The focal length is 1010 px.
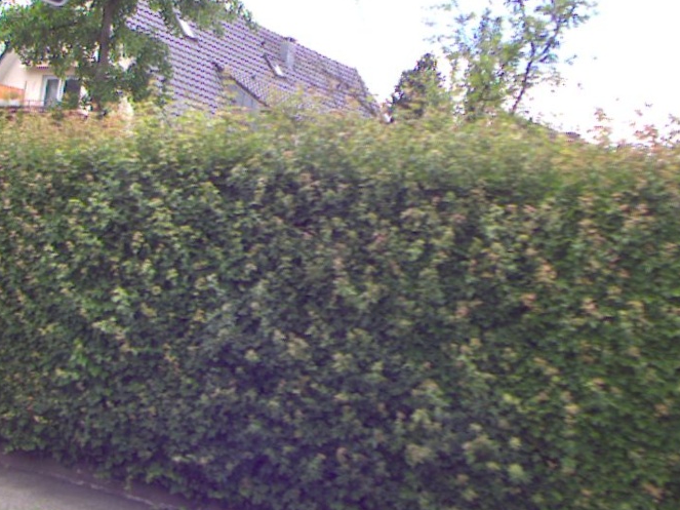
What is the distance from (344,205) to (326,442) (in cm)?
138

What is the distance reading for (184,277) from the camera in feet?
21.6

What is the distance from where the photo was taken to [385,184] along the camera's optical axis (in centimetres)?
607

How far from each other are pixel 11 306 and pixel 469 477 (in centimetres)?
375

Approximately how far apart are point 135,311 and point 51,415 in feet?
3.78

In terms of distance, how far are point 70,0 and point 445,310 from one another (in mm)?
2898

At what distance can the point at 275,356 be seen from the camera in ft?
20.2

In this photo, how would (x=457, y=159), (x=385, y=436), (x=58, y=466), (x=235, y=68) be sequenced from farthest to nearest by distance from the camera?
(x=58, y=466) → (x=235, y=68) → (x=457, y=159) → (x=385, y=436)

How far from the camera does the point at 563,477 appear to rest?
544 centimetres

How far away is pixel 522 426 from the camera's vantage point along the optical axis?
5.55 m

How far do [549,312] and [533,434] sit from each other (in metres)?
0.64

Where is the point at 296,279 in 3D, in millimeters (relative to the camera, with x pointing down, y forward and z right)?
(146, 6162, -266)

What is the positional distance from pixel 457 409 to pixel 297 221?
153 cm

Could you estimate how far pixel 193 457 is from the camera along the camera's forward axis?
6.45 metres

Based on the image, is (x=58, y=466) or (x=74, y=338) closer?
(x=74, y=338)

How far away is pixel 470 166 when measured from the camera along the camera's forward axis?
237 inches

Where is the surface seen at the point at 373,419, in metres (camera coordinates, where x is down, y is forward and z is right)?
(0.93, 5.92, 0.19)

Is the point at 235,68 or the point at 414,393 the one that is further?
the point at 235,68

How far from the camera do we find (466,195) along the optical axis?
19.4ft

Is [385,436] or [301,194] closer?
[385,436]

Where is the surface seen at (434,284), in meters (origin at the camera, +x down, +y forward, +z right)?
(0.16, 5.66, 0.52)

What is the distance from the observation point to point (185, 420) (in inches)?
256

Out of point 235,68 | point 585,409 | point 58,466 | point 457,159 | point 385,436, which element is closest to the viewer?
point 585,409
